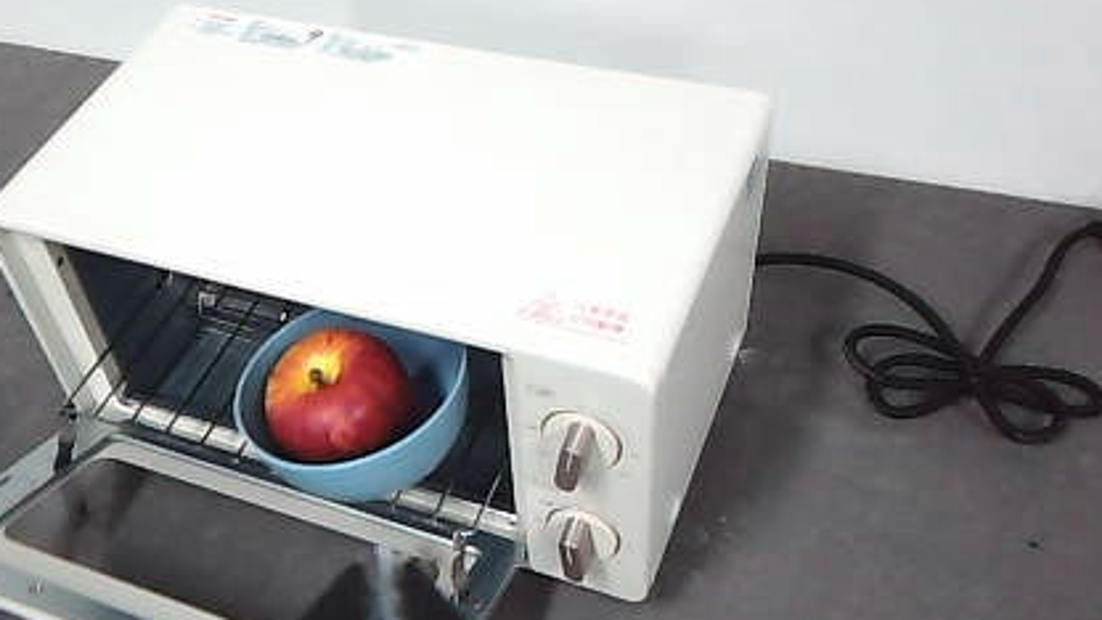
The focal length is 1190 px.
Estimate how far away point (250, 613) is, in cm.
67.6
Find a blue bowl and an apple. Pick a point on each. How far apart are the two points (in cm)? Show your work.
Blue bowl: at (433, 361), depth ≈ 60.9 cm
Apple: at (340, 390), depth ≈ 58.0 cm
Gap across the image ≈ 4.8 cm
Depth gap = 60.9 - 58.0 = 2.9 cm
Distance = √(gap across the image² + depth gap²) = √(4.8² + 2.9²) = 5.6 cm
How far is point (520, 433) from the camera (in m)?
0.554
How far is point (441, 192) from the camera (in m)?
0.588
